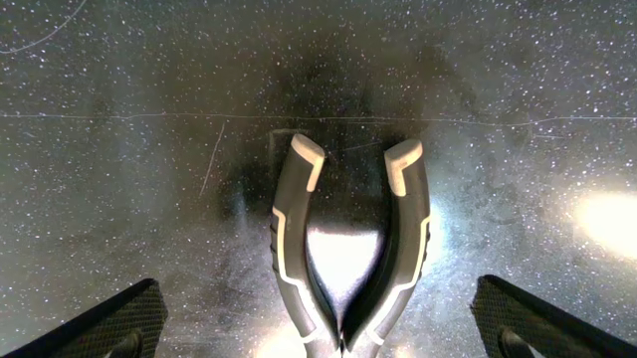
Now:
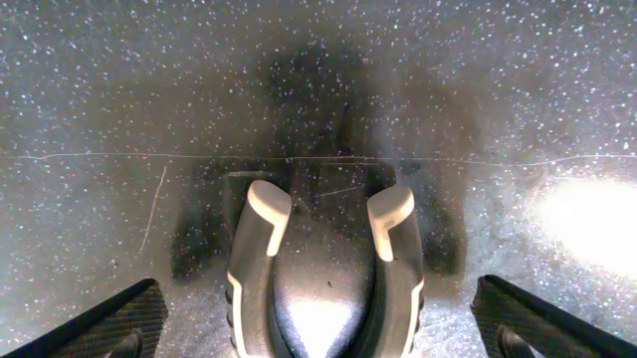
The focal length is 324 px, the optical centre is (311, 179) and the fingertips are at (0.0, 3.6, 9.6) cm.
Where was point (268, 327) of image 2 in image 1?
[304, 253]
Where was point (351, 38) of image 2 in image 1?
[373, 21]
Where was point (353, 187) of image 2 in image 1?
[373, 142]
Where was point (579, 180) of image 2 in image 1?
[558, 138]
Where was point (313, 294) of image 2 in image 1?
[338, 233]
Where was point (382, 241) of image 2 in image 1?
[397, 180]
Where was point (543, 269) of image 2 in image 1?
[530, 215]
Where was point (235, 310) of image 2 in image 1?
[279, 238]
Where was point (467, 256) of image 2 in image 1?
[466, 202]
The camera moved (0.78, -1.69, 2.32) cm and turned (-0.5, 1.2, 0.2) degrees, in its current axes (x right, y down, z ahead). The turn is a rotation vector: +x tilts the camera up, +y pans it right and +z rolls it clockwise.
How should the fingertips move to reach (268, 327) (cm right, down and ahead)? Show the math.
In image 1: (304, 253)
Lens distortion: small
With the camera's turn undone = (304, 253) rotated by (0.5, -1.2, -0.2) degrees = (297, 250)
Parallax in y = 250 - 327 = -77 px
Pixels from centre = 250 - 179 = 71 px
Depth = (focal length * move down - pixels from centre * move ahead) / parallax = (324 * (-1.69) - 71 * 2.32) / (-77) = (-547.56 - 164.72) / (-77) = -712.28 / (-77) = 9.3 cm
Right of the camera = (x - centre x) * depth / focal length = (268 - 311) * 9.3 / 324 = -1.2 cm
Down from the camera = (y - centre y) * depth / focal length = (327 - 179) * 9.3 / 324 = 4.2 cm
Offset = (right, down, depth) - fingertips = (-1.2, 4.2, 9.3) - (0.0, 3.6, 9.6) = (-1.2, 0.6, -0.3) cm
Between the fingers? yes
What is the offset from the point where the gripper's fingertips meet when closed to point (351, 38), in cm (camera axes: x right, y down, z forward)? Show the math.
In image 1: (373, 21)
Lens distortion: small
With the camera's turn undone = (373, 21) rotated by (0.5, -1.2, -0.2) degrees = (366, 18)
Parallax in y = 18 - 38 = -20 px
Pixels from centre = 18 - 179 = -161 px
Depth = (focal length * move down - pixels from centre * move ahead) / parallax = (324 * (-1.69) - (-161) * 2.32) / (-20) = (-547.56 - (-373.52)) / (-20) = -174.04 / (-20) = 8.7 cm
Right of the camera = (x - centre x) * depth / focal length = (351 - 311) * 8.7 / 324 = 1.1 cm
Down from the camera = (y - centre y) * depth / focal length = (38 - 179) * 8.7 / 324 = -3.8 cm
Offset = (right, down, depth) - fingertips = (1.1, -3.8, 8.7) - (0.0, 3.6, 9.6) = (1.1, -7.4, -0.9) cm
Between the fingers? no
